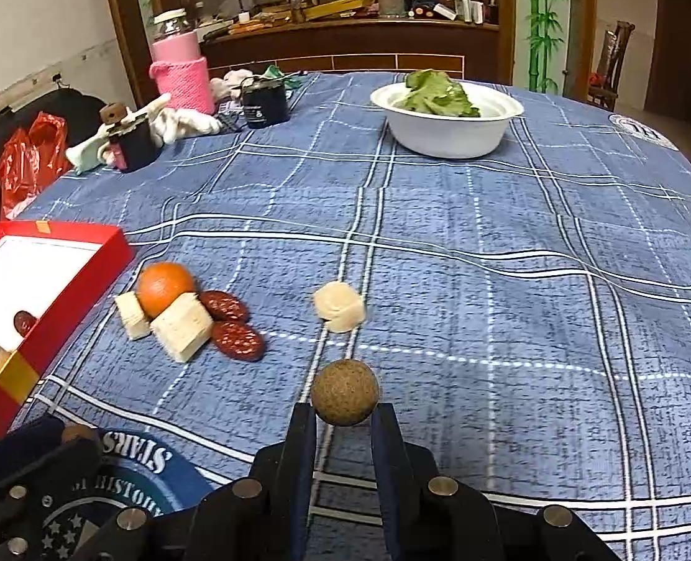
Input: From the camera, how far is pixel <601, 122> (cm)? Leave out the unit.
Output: 43.3
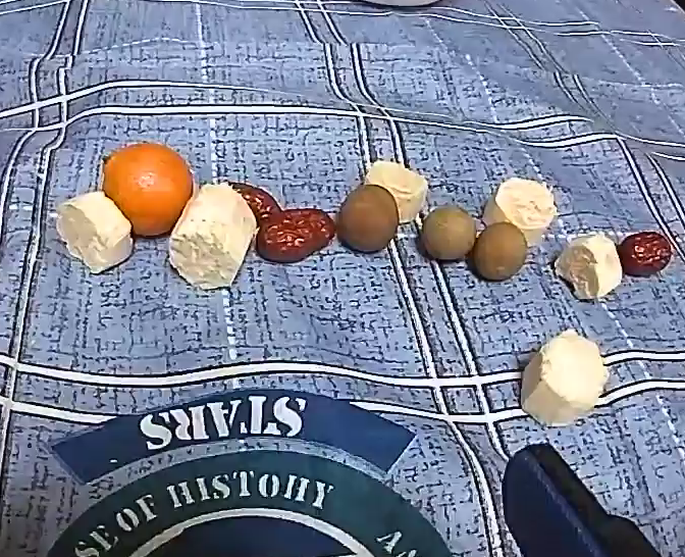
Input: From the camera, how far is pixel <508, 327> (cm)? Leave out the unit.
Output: 23.1
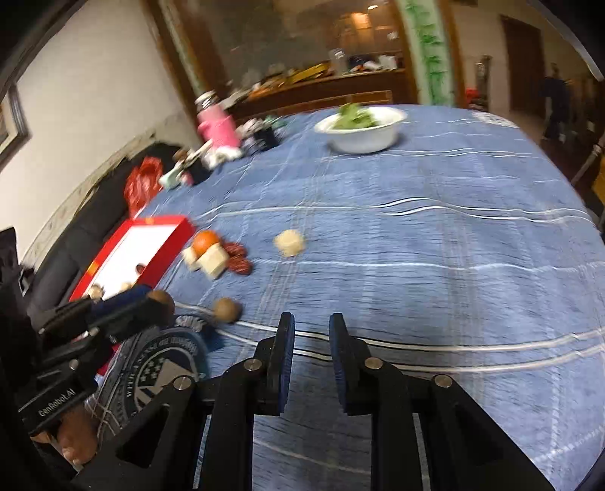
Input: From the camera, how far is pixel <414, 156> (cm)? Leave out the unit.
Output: 29.8
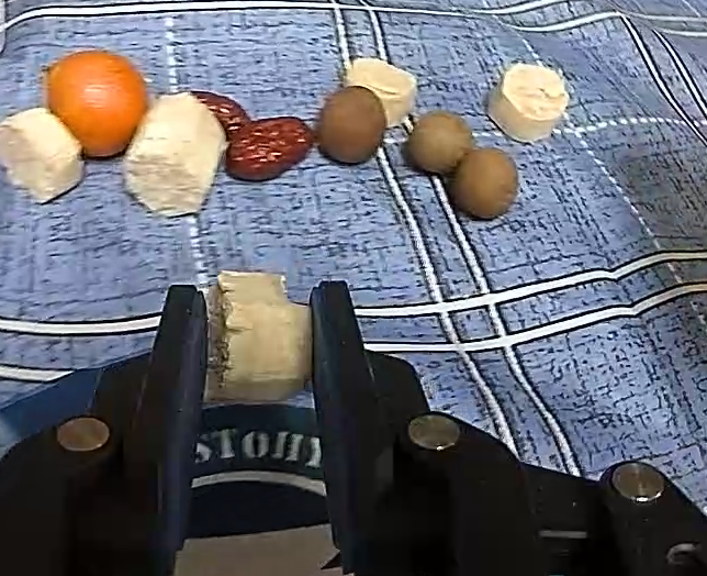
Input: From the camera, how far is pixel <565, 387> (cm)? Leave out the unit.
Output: 19.0
